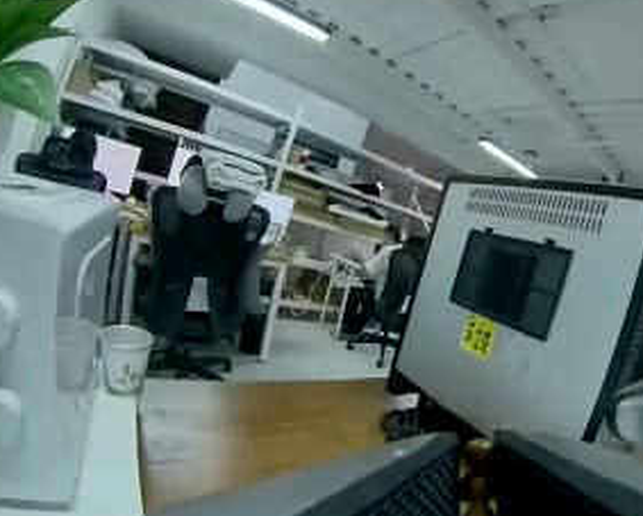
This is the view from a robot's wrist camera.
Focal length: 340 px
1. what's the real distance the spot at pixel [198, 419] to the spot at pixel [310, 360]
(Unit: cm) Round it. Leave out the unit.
216
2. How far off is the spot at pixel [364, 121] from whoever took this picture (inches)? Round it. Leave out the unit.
169
